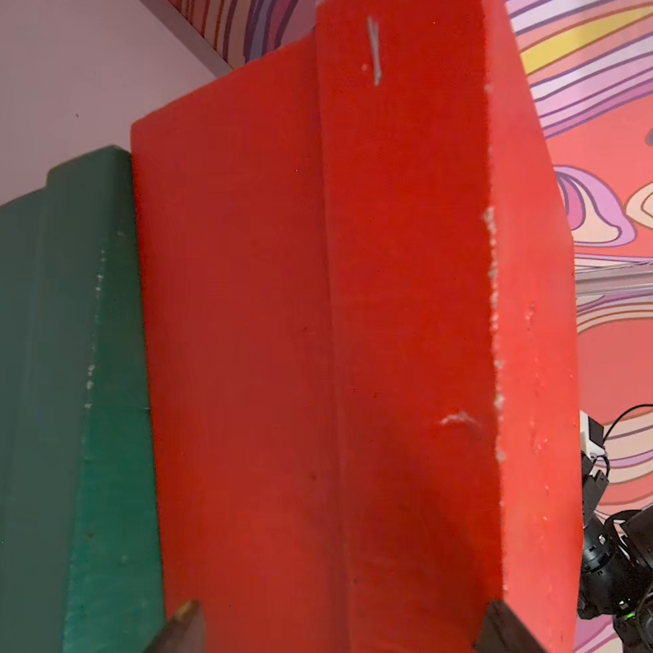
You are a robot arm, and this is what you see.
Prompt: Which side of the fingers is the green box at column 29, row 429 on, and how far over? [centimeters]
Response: 10.6cm to the left

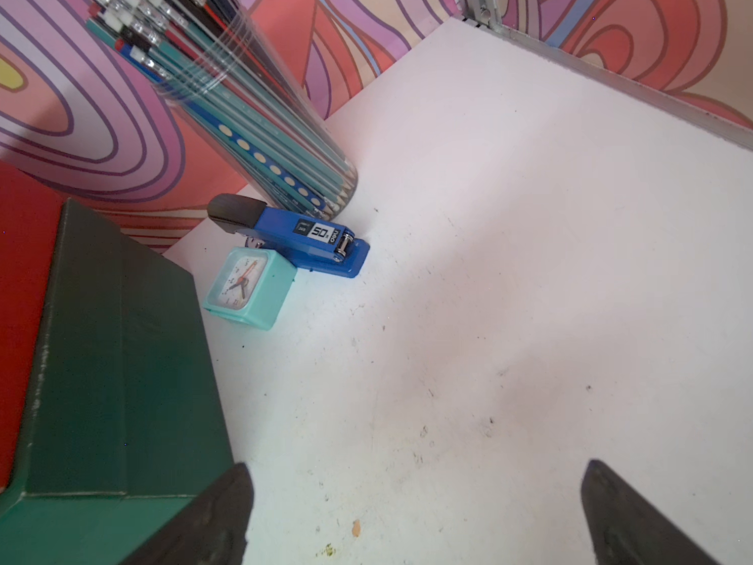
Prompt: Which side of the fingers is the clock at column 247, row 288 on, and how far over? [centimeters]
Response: 14.8cm to the left

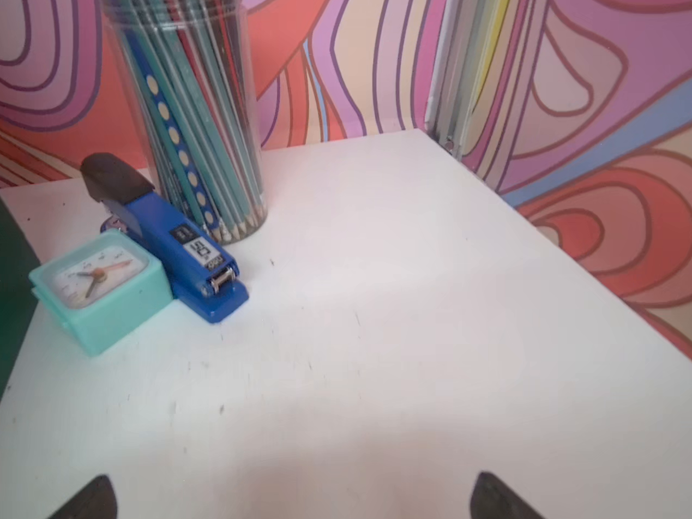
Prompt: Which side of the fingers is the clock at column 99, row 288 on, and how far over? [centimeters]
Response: 11.7cm to the left

